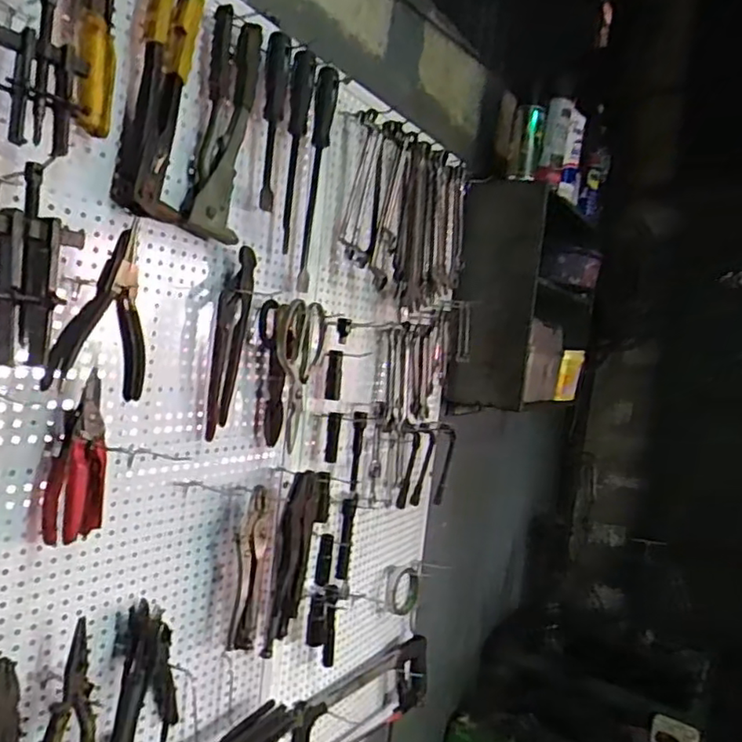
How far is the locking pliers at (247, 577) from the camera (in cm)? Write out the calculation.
Opposite edges: (259, 485), (237, 649)
Physical size across the line of sight: about 21.7 cm
Size in pixels = sqrt((259 - 237)^2 + (649 - 485)^2) = 165 px
Focal length: about 620 px
Depth = focal length * physical size / size in pixels = 620 * 21.7 / 165 = 81.5 cm
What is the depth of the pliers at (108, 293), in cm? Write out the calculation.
Opposite edges: (135, 225), (41, 389)
Physical size across the line of sight: about 18.0 cm
Size in pixels = sqrt((135 - 41)^2 + (389 - 225)^2) = 189 px
Depth = focal length * physical size / size in pixels = 620 * 18.0 / 189 = 59.0 cm
